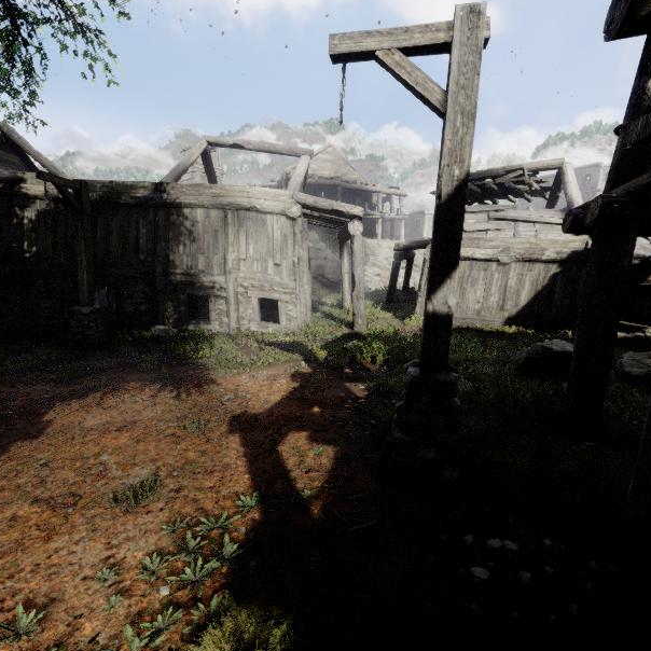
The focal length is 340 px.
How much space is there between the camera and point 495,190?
15603 millimetres

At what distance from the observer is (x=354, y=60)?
3.71 metres

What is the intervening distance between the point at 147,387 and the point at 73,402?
1.22 metres

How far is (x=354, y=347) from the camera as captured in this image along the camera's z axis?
30.7 feet

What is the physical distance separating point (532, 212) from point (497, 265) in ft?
8.86

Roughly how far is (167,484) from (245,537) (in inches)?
53.0

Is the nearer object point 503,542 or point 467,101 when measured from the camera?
point 503,542

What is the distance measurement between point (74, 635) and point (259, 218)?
11.2 metres

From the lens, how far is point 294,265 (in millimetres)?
11986

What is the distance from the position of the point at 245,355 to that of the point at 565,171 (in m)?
14.6

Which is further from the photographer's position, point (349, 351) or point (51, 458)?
point (349, 351)

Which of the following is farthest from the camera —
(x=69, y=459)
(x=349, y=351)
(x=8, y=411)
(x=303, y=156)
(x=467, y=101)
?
(x=303, y=156)

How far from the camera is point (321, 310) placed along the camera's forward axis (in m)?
16.8

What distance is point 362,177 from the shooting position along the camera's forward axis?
113 feet

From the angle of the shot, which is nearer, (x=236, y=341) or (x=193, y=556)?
(x=193, y=556)

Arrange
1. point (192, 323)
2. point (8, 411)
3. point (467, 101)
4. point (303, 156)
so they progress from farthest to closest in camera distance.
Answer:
1. point (303, 156)
2. point (192, 323)
3. point (8, 411)
4. point (467, 101)

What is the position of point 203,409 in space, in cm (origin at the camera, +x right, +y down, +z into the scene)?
(-209, 142, 588)

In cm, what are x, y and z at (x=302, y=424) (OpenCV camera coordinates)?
(-35, 150, 527)

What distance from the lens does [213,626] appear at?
2273mm

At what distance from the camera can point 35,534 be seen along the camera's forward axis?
3120 mm

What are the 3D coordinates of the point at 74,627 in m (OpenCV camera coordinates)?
(-1.66, 2.00, 2.29)

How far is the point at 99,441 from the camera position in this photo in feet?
15.9

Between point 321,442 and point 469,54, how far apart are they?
4698 millimetres
